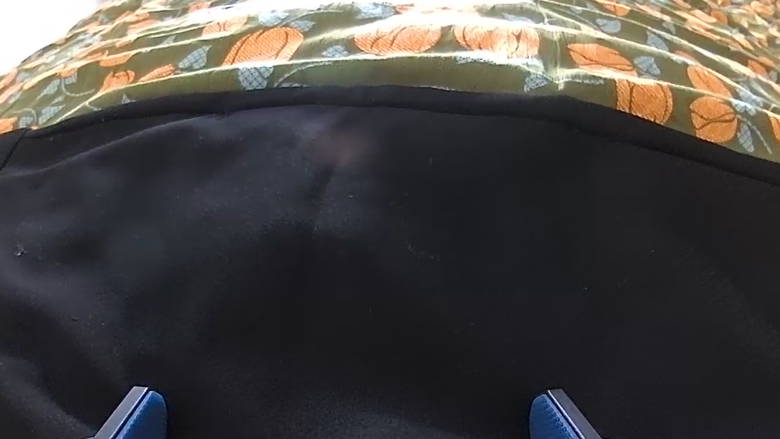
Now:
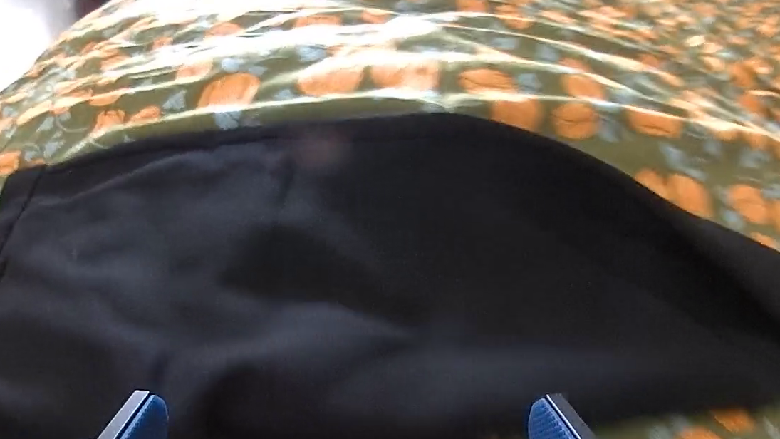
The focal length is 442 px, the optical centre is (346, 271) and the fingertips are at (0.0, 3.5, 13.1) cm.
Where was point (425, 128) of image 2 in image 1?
[523, 107]
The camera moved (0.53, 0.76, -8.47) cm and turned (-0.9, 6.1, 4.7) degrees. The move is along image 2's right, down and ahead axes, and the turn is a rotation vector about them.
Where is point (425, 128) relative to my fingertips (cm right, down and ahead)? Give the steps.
In image 1: (523, 107)
Lens distortion: too large to triangulate
Depth ≈ 22.6 cm
Right of the camera ≈ 4.3 cm
Down from the camera ≈ -7.7 cm
Offset = (right, down, depth) − fingertips = (4.3, -7.7, 22.6) − (0.0, 3.5, 13.1) = (4.3, -11.2, 9.5) cm
Between the fingers? no
